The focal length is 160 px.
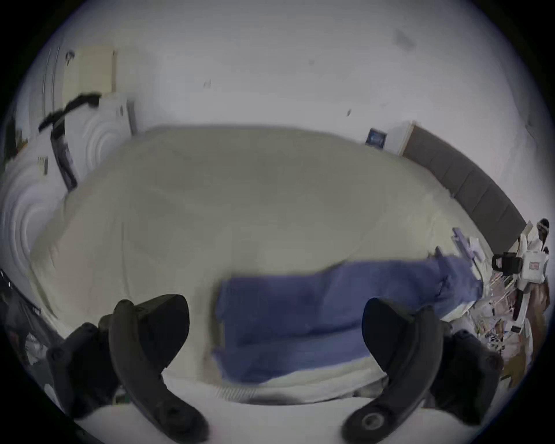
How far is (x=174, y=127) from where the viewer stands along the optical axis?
2.685 feet

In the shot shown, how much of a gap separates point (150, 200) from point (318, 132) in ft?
3.336

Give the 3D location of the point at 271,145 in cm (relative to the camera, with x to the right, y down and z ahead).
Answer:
(-2.6, -30.6, 60.6)

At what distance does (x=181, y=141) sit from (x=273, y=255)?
667mm

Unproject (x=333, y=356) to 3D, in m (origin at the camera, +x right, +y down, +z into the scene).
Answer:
(0.073, 0.178, 0.161)

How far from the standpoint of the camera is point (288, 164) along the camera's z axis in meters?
0.495

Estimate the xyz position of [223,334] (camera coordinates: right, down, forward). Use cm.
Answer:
(-6.9, 14.1, 16.9)

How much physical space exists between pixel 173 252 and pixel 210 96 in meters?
1.086

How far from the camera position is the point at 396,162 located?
792mm

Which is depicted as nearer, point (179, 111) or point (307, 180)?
point (307, 180)

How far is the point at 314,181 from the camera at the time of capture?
44.1 centimetres

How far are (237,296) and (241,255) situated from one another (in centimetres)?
6.6

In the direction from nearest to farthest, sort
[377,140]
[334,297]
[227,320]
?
1. [227,320]
2. [334,297]
3. [377,140]

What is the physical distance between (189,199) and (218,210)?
0.271 feet

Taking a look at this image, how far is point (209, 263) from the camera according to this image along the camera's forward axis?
9.24 inches

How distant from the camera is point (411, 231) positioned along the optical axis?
0.364 metres

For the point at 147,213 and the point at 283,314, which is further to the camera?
the point at 147,213

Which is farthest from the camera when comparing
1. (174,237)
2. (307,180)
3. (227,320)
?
(307,180)

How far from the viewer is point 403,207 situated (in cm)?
43.7

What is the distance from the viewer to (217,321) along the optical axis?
0.179 m

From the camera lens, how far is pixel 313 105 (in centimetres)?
90.3

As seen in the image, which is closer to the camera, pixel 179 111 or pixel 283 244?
pixel 283 244
